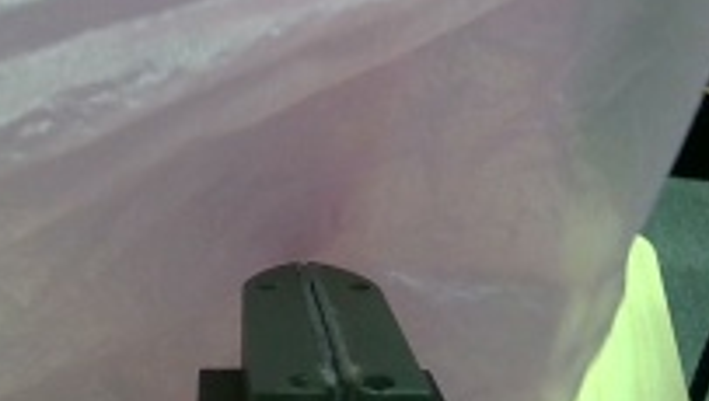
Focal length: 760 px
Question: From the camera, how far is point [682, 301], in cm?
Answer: Roughly 157.7 cm.

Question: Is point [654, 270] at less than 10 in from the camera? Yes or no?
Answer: no

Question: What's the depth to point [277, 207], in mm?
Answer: That's 173 mm.

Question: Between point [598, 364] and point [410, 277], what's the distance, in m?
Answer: roughly 0.337 m

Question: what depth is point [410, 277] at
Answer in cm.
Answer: About 18.1 cm from the camera.

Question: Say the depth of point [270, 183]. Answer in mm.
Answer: Depth: 171 mm.

